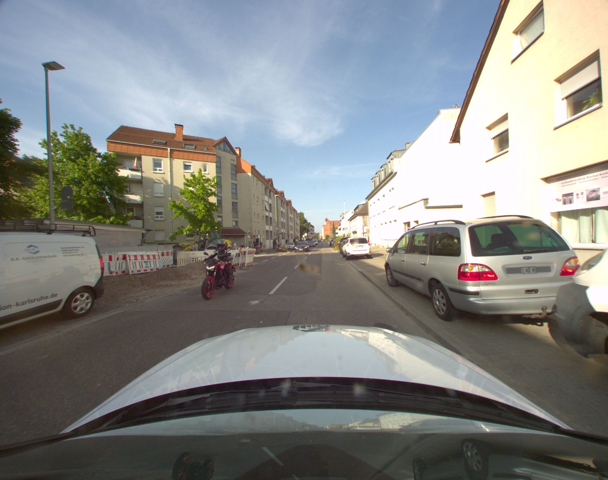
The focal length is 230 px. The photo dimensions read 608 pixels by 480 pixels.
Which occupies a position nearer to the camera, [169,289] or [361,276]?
[169,289]

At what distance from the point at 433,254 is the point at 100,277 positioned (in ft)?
23.8

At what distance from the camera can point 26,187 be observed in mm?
11982

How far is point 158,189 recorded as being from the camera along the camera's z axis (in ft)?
87.8

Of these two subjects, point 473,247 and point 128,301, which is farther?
point 128,301

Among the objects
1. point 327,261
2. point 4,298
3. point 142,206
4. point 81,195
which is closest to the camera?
point 4,298

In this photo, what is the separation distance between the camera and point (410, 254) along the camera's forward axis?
505 centimetres

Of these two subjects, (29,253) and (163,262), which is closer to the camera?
(29,253)

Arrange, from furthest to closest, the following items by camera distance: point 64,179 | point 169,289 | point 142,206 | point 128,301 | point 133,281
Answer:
1. point 142,206
2. point 64,179
3. point 133,281
4. point 169,289
5. point 128,301

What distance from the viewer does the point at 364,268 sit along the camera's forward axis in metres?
11.7

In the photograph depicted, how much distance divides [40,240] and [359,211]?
162 feet

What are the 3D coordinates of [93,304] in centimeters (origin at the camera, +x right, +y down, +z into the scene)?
(-484, 146, 512)

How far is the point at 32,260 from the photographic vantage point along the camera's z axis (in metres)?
4.04

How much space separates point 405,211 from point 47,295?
2046 centimetres

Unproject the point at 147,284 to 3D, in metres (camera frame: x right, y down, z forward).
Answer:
(-5.79, 1.63, 8.22)

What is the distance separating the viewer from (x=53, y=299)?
169 inches

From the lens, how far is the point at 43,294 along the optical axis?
13.7ft

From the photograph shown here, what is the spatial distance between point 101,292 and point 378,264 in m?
11.1

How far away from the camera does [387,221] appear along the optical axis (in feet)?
82.9

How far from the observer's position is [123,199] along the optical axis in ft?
76.4

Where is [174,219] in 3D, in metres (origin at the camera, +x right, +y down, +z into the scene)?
(-16.03, -2.31, 27.33)

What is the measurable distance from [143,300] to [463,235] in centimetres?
755

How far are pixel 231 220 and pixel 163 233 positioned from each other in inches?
357
